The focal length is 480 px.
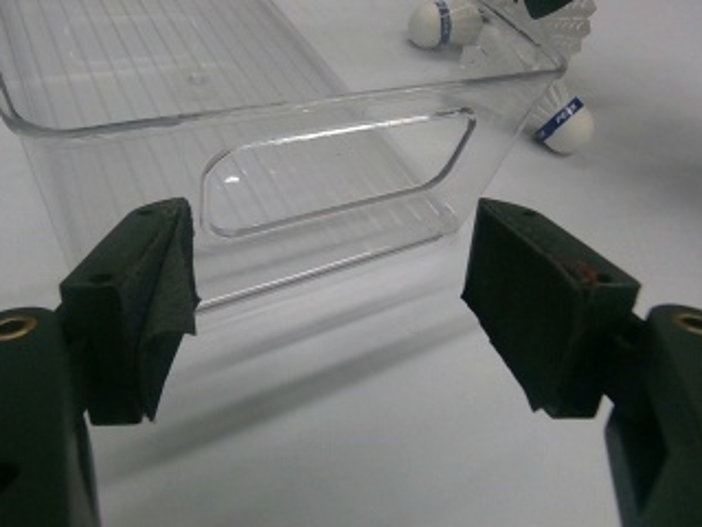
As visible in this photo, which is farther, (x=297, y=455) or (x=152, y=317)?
(x=297, y=455)

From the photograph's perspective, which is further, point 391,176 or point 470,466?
point 391,176

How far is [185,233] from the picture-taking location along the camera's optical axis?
0.10 meters

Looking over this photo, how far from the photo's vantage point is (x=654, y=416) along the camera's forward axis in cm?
7.2

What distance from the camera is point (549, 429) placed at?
16.1 centimetres

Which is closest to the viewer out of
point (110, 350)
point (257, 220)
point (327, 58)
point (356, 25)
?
point (110, 350)

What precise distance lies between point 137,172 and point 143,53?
0.17 metres

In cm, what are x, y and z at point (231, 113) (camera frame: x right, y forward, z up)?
(-2.5, 9.7, 3.1)

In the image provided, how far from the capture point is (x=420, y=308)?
0.18 meters

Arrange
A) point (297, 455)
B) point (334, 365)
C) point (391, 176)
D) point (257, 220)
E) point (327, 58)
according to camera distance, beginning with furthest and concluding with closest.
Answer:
point (327, 58) > point (391, 176) > point (257, 220) > point (334, 365) > point (297, 455)

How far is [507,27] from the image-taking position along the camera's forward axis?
6.68 inches

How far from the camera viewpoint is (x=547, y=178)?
0.831 feet

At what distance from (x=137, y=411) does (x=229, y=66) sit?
0.21 meters

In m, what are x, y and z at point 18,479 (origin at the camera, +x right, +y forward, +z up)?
(-0.034, 0.045, -0.022)

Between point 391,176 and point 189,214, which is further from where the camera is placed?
point 391,176

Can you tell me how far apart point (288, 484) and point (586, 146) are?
0.831ft

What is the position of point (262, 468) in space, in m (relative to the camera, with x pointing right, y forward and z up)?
(-0.024, 0.128, -0.056)

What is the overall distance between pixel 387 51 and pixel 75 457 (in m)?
0.30

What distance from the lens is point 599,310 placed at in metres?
0.08

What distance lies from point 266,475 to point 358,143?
0.16m

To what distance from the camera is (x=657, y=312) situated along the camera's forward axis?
3.04 inches

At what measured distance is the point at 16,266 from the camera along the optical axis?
14.4 cm

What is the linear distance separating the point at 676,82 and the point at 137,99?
1.266 ft
